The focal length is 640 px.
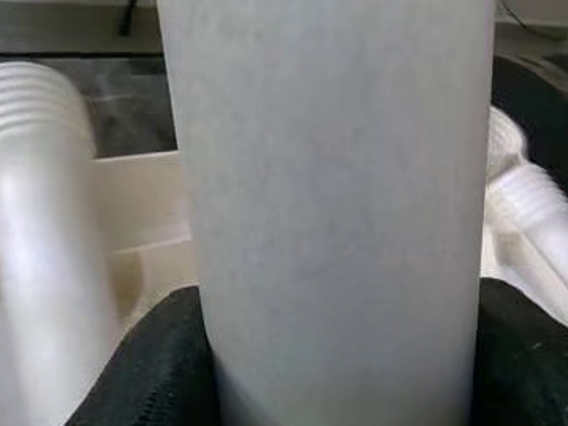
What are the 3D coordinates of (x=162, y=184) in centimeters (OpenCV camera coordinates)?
(-5.6, -1.3, 29.2)

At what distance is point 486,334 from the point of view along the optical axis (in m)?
0.079

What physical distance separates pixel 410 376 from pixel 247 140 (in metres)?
0.032

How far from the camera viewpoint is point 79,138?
0.259m

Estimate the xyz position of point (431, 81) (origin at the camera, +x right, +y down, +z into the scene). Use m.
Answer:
(0.015, -0.013, 0.064)

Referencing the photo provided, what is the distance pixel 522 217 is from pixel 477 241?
0.294 meters

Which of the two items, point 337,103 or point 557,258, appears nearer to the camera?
point 337,103

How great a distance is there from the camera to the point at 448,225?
0.225ft

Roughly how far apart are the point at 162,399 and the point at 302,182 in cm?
2.7

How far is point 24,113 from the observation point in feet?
0.792

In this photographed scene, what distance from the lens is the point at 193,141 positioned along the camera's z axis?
0.070 metres

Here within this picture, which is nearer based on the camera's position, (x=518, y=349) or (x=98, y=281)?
(x=518, y=349)

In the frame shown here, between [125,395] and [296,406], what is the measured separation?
1.9cm

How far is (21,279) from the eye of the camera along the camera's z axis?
21.3 cm

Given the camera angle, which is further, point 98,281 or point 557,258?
point 557,258

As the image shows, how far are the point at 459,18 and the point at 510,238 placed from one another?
0.297 metres

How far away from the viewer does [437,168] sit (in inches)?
2.61

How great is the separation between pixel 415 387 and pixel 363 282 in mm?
15

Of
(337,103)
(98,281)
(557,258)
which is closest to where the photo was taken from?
(337,103)

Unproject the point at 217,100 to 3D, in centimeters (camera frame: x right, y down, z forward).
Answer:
(-0.7, -1.1, 6.5)

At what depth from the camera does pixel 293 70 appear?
6.1cm

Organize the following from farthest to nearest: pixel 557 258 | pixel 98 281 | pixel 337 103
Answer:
pixel 557 258 > pixel 98 281 > pixel 337 103

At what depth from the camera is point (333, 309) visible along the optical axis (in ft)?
0.220
